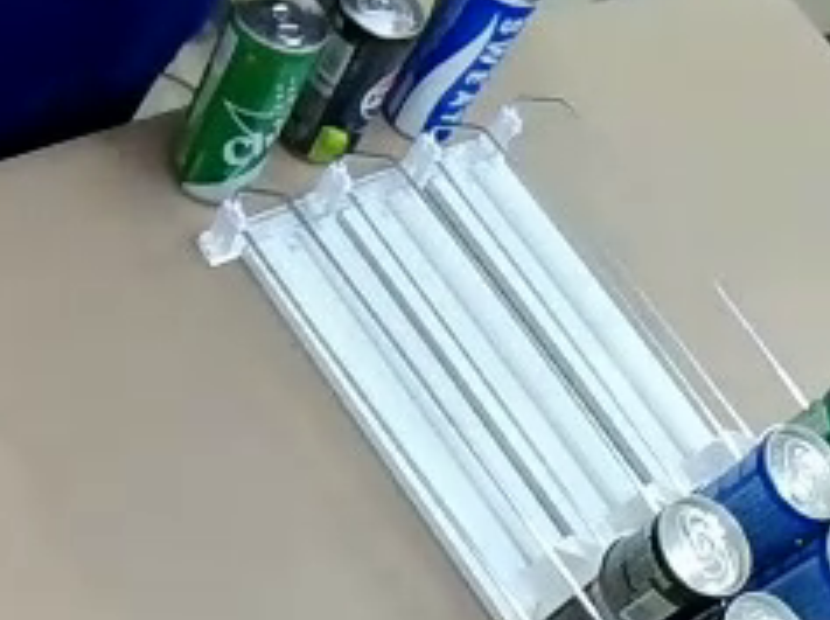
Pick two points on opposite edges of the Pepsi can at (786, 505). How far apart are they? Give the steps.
True size ~ 5.2 cm
Opposite edges: (744, 456), (813, 535)
Apparent size = sqrt((813 - 744)**2 + (535 - 456)**2) = 105 px
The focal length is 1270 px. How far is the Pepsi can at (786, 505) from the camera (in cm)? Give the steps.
Depth = focal length * true size / apparent size = 1270 * 5.2 / 105 = 62.9 cm
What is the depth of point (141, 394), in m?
0.640
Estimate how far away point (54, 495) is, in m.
0.598
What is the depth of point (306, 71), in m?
0.631
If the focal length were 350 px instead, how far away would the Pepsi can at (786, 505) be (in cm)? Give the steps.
Depth = focal length * true size / apparent size = 350 * 5.2 / 105 = 17.3 cm
